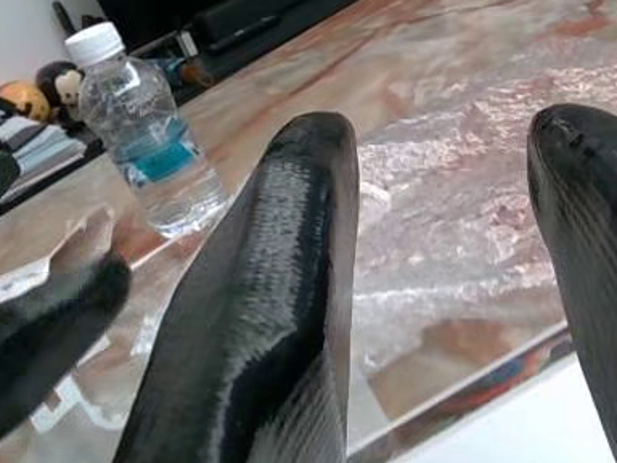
Do you think the point at (37,343) or the point at (563,274) is closer to the camera?
Answer: That's the point at (563,274).
Given the point at (489,21) and the point at (449,100), return the one closer to the camera.
Answer: The point at (449,100) is closer to the camera.
How far does the camera sit from the point at (487,354) (cm)? Round it.
Answer: 25 cm or so.
From the camera, how far is the point at (592,206) (cm)? Round it.
Answer: 7 cm, roughly.
Give me the range from the camera to the point at (15,370). Report lengths in cm. Round it.
Answer: Approximately 17 cm.
What's the distance between the point at (37,343) and the point at (563,274) (cm)? Round it.
Answer: It's about 14 cm.
How far is the point at (592,206) located from the point at (487,354) (cm)? Round it.
Answer: Roughly 20 cm in a straight line.
